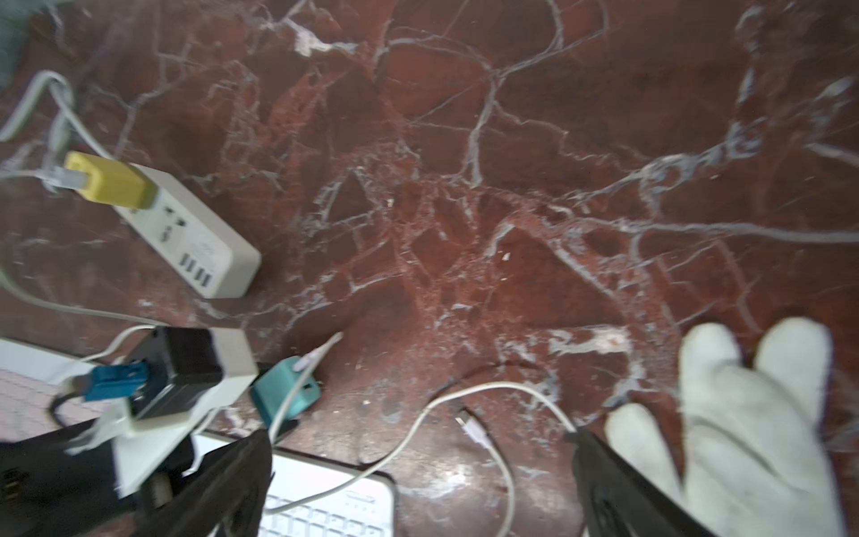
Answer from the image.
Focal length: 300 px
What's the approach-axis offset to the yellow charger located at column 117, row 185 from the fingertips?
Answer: 19.1 cm ahead.
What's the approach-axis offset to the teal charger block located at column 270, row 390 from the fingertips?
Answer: 12.1 cm ahead.
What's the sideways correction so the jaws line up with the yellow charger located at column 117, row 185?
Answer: Should be 25.5 cm to the left.
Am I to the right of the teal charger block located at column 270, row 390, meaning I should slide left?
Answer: yes
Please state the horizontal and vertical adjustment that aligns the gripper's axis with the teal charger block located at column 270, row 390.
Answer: The gripper should go 12.7 cm to the left and 10.9 cm down.
